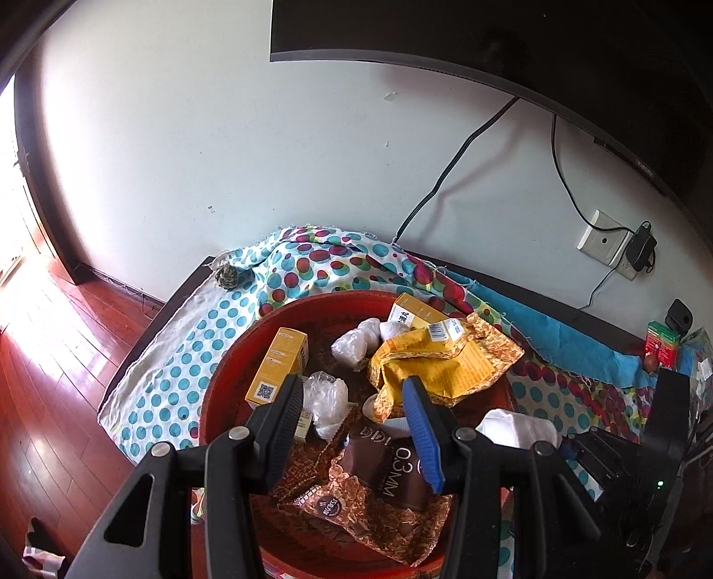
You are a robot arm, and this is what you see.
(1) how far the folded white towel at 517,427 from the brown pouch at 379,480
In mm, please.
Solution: Approximately 116 millimeters.
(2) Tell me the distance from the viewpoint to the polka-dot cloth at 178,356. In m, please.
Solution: Approximately 0.444 meters.
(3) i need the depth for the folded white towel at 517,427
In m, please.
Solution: Approximately 0.155 meters.
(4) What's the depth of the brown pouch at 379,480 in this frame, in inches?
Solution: Approximately 7.5 inches.
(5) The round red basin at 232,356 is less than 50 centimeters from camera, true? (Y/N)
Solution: Y.
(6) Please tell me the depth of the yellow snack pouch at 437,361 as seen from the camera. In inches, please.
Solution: Approximately 9.0 inches.
